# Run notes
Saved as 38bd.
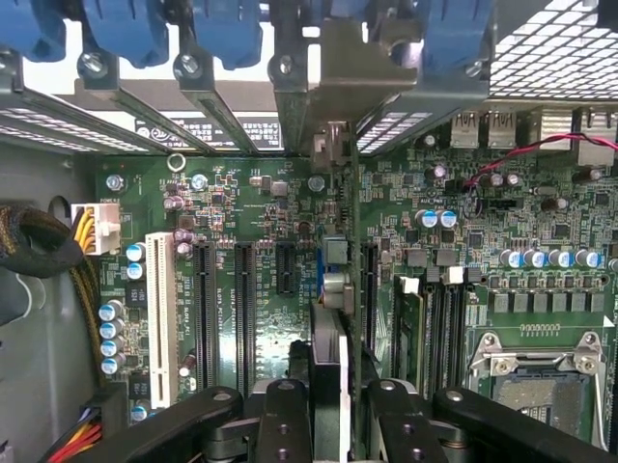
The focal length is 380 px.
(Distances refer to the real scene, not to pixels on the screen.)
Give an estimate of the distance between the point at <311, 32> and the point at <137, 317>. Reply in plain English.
They're about 16.7 centimetres apart.
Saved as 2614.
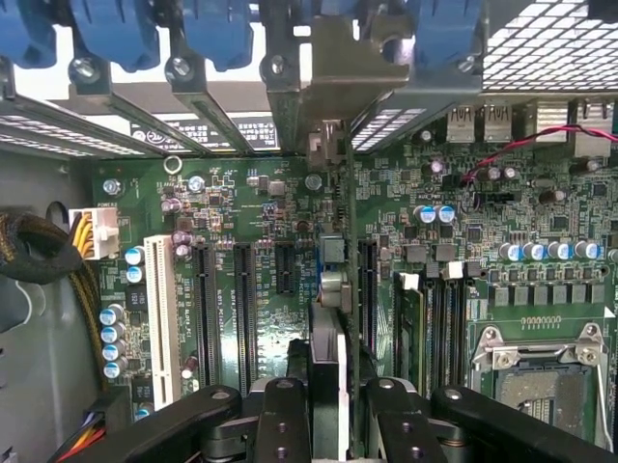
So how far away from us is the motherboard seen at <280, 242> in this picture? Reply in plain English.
The motherboard seen at <280, 242> sits about 19.2 centimetres away.
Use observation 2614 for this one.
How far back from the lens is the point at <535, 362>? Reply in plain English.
It's about 20.2 centimetres away.
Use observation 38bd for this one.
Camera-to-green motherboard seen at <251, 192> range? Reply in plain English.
Its depth is about 19.1 centimetres.
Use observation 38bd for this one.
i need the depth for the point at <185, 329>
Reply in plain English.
The camera is 19.4 centimetres from the point at <185, 329>.
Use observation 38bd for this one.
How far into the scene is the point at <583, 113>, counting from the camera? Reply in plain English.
About 16.4 centimetres.
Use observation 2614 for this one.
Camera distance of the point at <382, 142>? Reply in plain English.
Roughly 15.9 centimetres from the viewpoint.
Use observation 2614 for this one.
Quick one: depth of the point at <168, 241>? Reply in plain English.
Looks like 18.3 centimetres.
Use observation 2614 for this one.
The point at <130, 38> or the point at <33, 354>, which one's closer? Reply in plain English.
Closer: the point at <130, 38>
